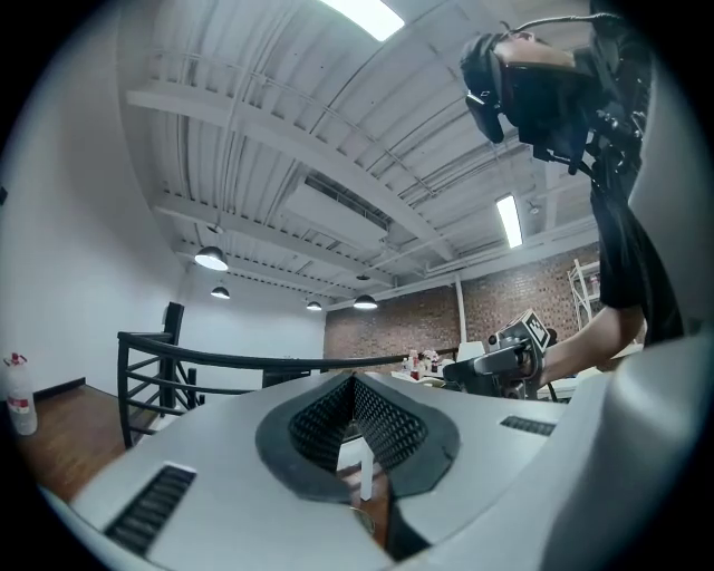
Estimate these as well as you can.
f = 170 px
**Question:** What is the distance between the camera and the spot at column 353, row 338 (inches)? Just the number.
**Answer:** 212.5

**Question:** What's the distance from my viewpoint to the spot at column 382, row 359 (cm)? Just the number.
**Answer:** 161.3

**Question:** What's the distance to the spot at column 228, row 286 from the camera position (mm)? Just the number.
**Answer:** 4627

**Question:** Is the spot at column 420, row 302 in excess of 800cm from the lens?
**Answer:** no

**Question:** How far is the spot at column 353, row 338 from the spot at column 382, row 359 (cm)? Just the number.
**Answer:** 394.1

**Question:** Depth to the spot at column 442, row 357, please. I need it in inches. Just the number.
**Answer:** 123.2

